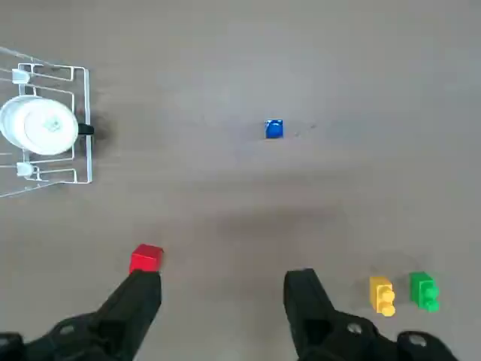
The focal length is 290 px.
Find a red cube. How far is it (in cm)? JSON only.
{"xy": [146, 259], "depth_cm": 56.9}
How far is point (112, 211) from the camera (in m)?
0.61
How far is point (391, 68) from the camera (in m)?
0.55
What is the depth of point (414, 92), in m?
0.56
